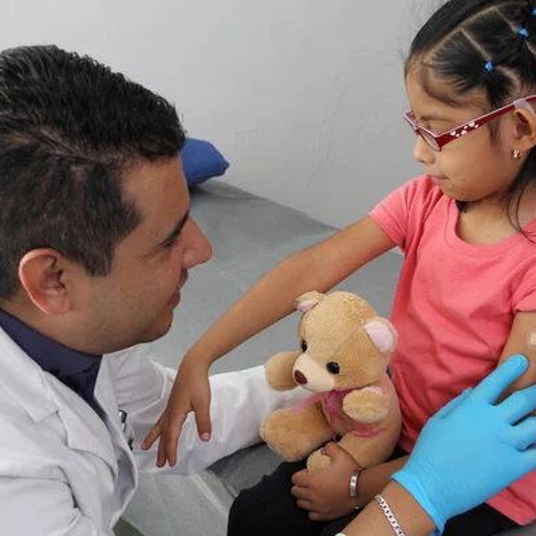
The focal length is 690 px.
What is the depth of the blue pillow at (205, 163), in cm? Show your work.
Edges: (192, 138), (192, 189)
Actual span ≈ 14.9 cm
Span in the image = 189 - 138 = 51 px
Distance from the camera = focal length · actual span / span in the image = 690 · 14.9 / 51 = 201.6 cm
